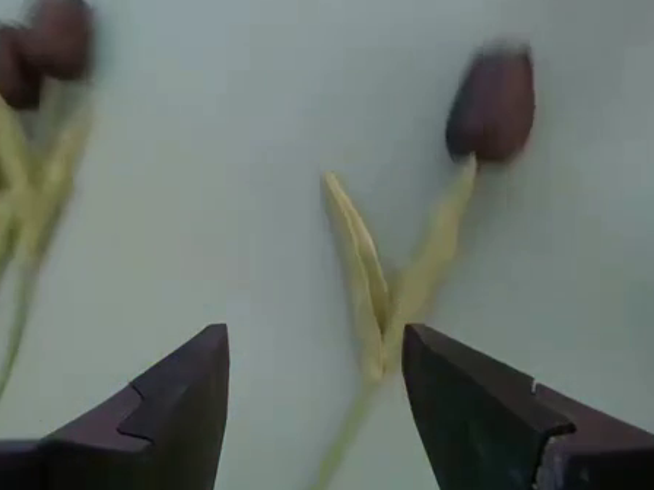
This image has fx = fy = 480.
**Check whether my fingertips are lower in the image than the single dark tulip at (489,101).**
Yes

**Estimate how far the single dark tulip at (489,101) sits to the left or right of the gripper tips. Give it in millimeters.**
Right: 70 millimeters

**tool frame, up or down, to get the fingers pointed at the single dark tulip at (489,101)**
Up

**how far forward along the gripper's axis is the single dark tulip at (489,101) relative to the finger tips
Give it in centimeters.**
9.9 centimeters

